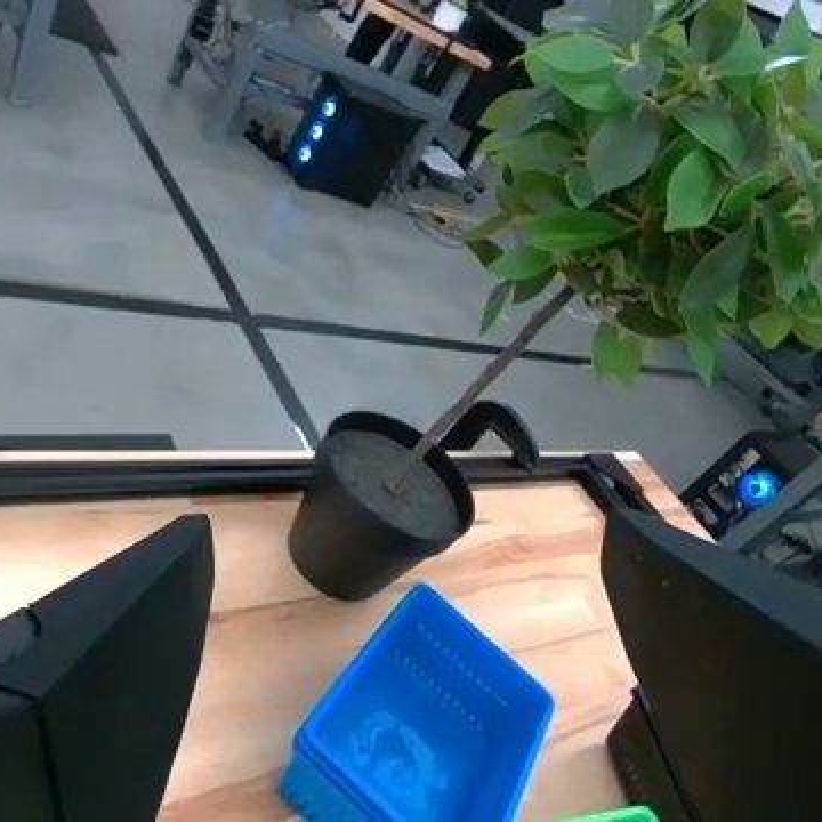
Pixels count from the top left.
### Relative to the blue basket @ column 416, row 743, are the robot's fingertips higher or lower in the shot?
higher

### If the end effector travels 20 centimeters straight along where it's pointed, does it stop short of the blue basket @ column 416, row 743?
yes

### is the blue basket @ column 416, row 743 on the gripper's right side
yes

